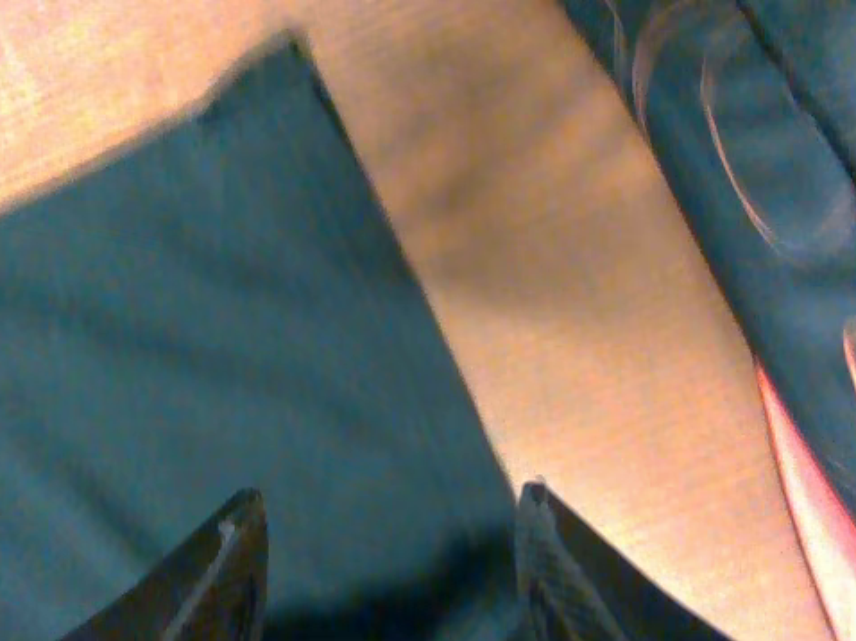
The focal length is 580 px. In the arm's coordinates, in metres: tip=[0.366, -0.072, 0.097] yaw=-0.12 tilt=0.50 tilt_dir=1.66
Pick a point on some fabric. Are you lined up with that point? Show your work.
Fabric: pixel (792, 95)
Where the gripper would land: (423, 440)
Offset right in the picture ≈ 0.114 m
Offset up in the picture ≈ 0.109 m
Picture right, in the arm's axes = (cos(yaw), sin(yaw)) = (cos(-0.12), sin(-0.12)) = (0.993, -0.120)
Picture up, in the arm's axes = (-sin(yaw), cos(yaw)) = (0.120, 0.993)
Move = offset right × picture right + offset up × picture up = 0.114 × (0.993, -0.120) + 0.109 × (0.120, 0.993) = (0.126, 0.095) m
Target = tip + move = (0.366, -0.072) + (0.126, 0.095) = (0.492, 0.023) m
Distance to move = √(0.126² + 0.095²) = 0.158 m
Lined up (within 0.02 m)? 0.158 ≥ 0.02, so no
